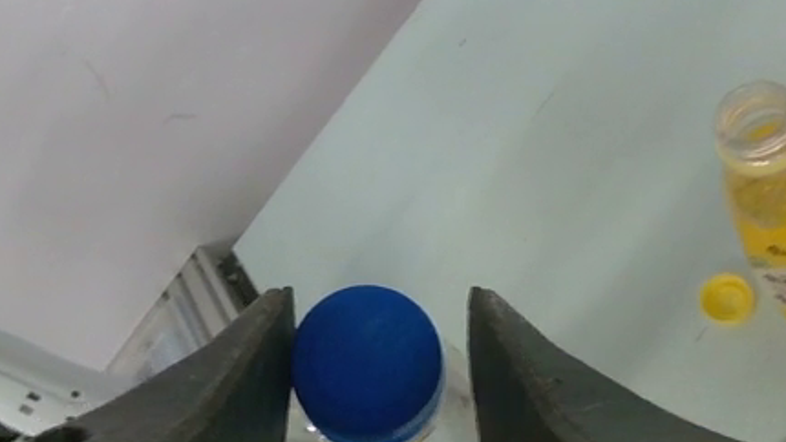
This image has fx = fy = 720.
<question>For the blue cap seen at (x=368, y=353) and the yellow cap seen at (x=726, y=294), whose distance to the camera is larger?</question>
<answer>It's the yellow cap.</answer>
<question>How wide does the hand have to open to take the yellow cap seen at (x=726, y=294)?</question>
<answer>Close to 3.0 centimeters.</answer>
